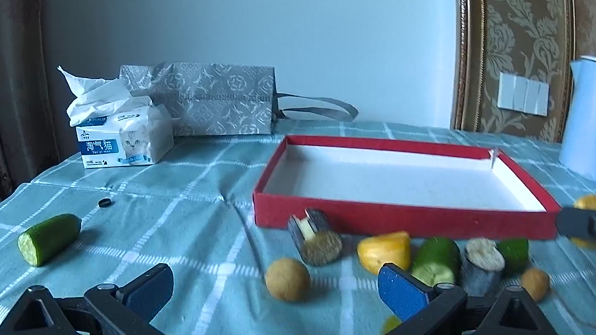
The round brown fruit is roughly 3.1 cm across.
In the depth comparison of the tissue pack and the box, the closer one is the box.
Looking at the grey bag and the round brown fruit, the one further back is the grey bag.
